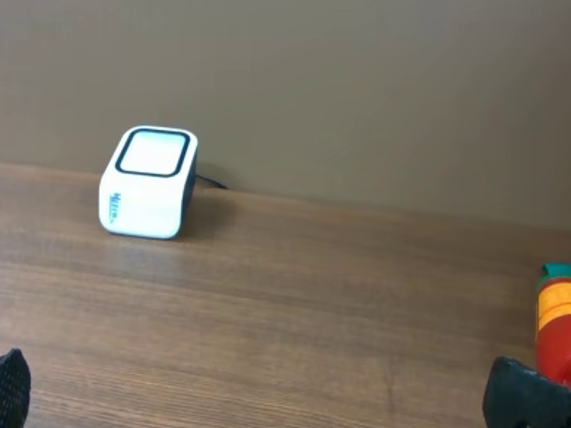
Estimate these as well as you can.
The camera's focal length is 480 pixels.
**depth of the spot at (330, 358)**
0.372 m

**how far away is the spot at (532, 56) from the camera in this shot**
0.549 m

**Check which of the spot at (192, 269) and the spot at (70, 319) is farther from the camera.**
the spot at (192, 269)

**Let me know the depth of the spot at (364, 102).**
0.582 m

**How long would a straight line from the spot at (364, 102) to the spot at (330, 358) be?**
0.330 m

